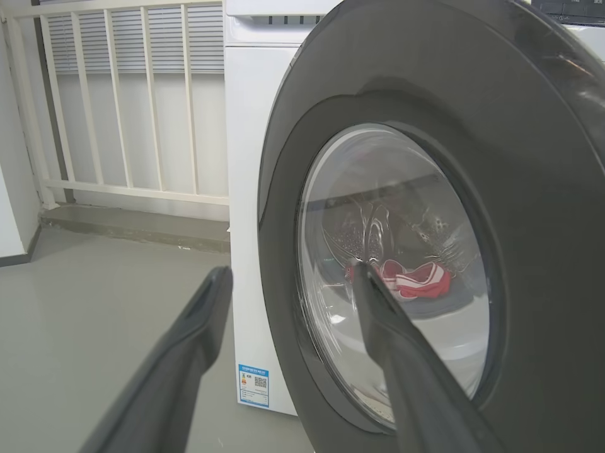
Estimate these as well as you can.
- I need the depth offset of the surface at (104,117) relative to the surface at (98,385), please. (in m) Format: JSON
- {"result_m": 0.75}
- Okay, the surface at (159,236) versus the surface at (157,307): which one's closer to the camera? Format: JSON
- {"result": "surface at (157,307)"}
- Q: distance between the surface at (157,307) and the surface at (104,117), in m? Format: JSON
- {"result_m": 1.02}
